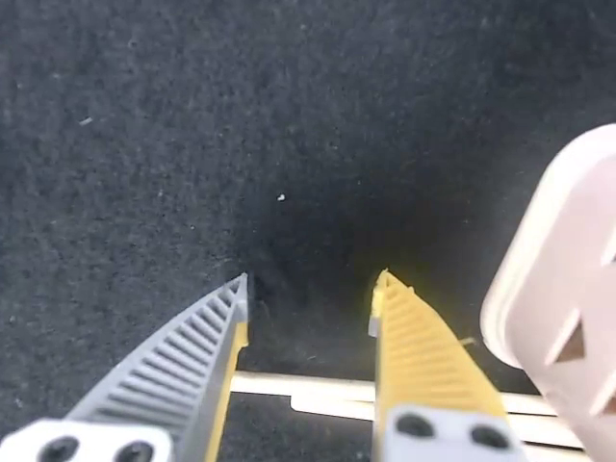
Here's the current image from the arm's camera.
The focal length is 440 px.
Tell me: the spot at pixel (30,400) or the spot at pixel (390,306), which is nearer the camera?
The spot at pixel (390,306).
How much distance separates the camera from the spot at pixel (322,37)? No need to be exact.
11 cm.
camera to the spot at pixel (263,273) distance pls
No need to be exact.
13 cm.
Order the spot at pixel (79,93) and the spot at pixel (144,441) by distance to the camera: which is closest?
The spot at pixel (144,441).
How far away does the spot at pixel (213,274) sit from the point where this was shot? No need to be exact.
13 cm.
If you measured straight from the spot at pixel (322,37) to the spot at pixel (30,400) with a ruler, what would you get? No need to be exact.
14 cm.
